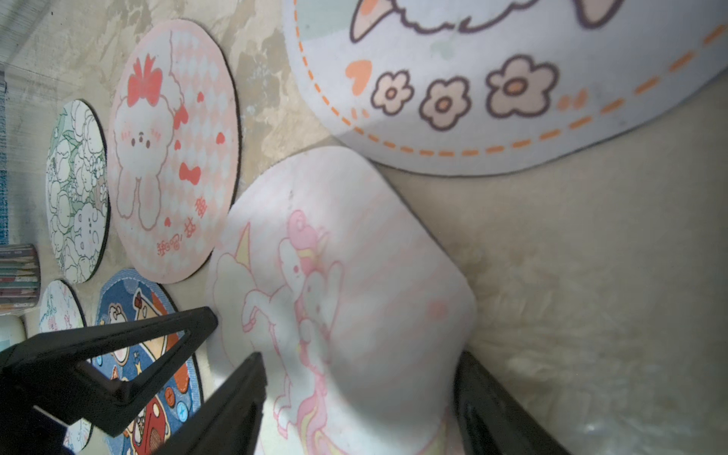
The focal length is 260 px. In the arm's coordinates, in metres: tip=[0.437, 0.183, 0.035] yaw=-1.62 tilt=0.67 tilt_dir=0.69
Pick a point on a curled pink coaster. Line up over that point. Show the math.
Curled pink coaster: at (337, 291)
Where the gripper would land: (366, 366)
Error right in the image: about -0.015 m
Error up in the image: about 0.024 m
Image right, in the arm's axes = (cos(yaw), sin(yaw)) = (cos(-1.62), sin(-1.62)) = (-0.049, -0.999)
Image up, in the arm's axes = (-sin(yaw), cos(yaw)) = (0.999, -0.049)
Move = error right * image right + error up * image up = -0.015 * (-0.049, -0.999) + 0.024 * (0.999, -0.049) = (0.025, 0.014) m
New position = tip + move = (0.437, 0.183) + (0.025, 0.014) = (0.462, 0.197) m
Length of the move = sqrt(0.025^2 + 0.014^2) = 0.029 m
Already lined up (within 0.02 m)? 0.029 >= 0.02, so no
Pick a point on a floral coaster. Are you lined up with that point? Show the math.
Floral coaster: at (77, 200)
Where the gripper would land: (366, 366)
Error right in the image: about -0.350 m
Error up in the image: about 0.077 m
Image right, in the arm's axes = (cos(yaw), sin(yaw)) = (cos(-1.62), sin(-1.62)) = (-0.049, -0.999)
Image up, in the arm's axes = (-sin(yaw), cos(yaw)) = (0.999, -0.049)
Move = error right * image right + error up * image up = -0.350 * (-0.049, -0.999) + 0.077 * (0.999, -0.049) = (0.094, 0.346) m
New position = tip + move = (0.437, 0.183) + (0.094, 0.346) = (0.531, 0.529) m
Length of the move = sqrt(0.094^2 + 0.346^2) = 0.359 m
Lined up (within 0.02 m)? 0.359 >= 0.02, so no
